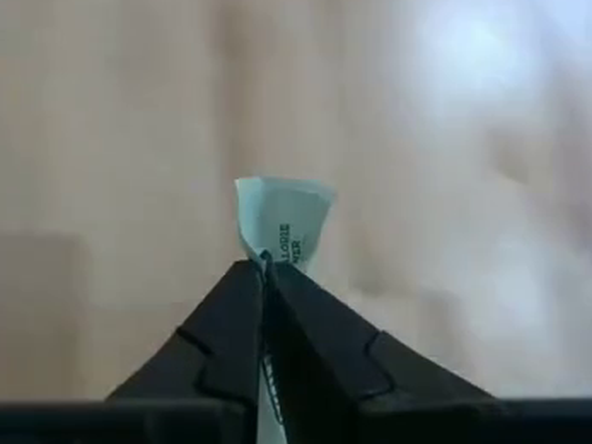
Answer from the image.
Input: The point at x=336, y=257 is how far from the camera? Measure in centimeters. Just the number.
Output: 18.6
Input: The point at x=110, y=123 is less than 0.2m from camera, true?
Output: Yes
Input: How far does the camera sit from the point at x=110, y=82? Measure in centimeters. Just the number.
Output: 16.1
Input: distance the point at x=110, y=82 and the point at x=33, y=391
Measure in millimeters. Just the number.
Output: 89
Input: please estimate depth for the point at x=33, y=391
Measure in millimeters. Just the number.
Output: 133
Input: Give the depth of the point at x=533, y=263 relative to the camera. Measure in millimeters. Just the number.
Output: 230
